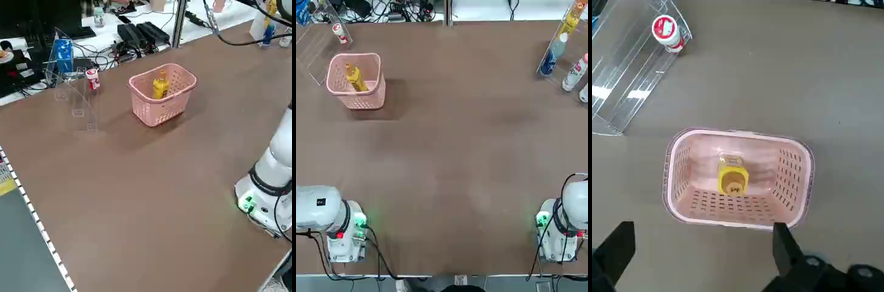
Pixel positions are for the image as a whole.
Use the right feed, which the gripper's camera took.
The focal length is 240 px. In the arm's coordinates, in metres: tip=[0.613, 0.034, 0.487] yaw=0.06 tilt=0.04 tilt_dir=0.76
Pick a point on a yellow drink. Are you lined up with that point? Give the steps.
Yellow drink: at (732, 176)
Spot straight below the gripper: (712, 149)
Error right in the image ≈ 0.041 m
Error up in the image ≈ -0.033 m
Image right, in the arm's axes = (cos(yaw), sin(yaw)) = (cos(0.06), sin(0.06)) = (0.998, 0.060)
Image up, in the arm's axes = (-sin(yaw), cos(yaw)) = (-0.060, 0.998)
Move = error right × image right + error up × image up = 0.041 × (0.998, 0.060) + (-0.033) × (-0.060, 0.998) = (0.043, -0.030) m
Target = tip + move = (0.613, 0.034) + (0.043, -0.030) = (0.656, 0.004) m
Length of the move = √(0.043² + (-0.030)²) = 0.052 m
Lined up (within 0.02 m)? 0.052 ≥ 0.02, so no
